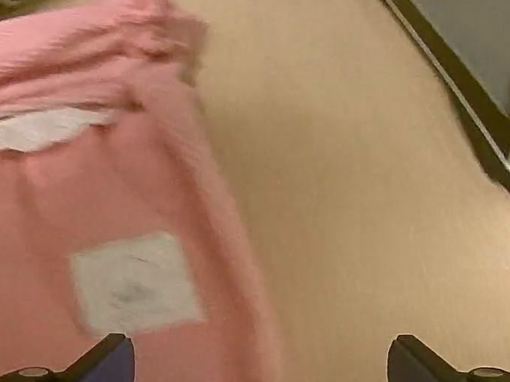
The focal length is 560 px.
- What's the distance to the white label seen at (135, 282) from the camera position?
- 24.8 centimetres or so.
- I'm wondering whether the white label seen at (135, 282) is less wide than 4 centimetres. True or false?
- False.
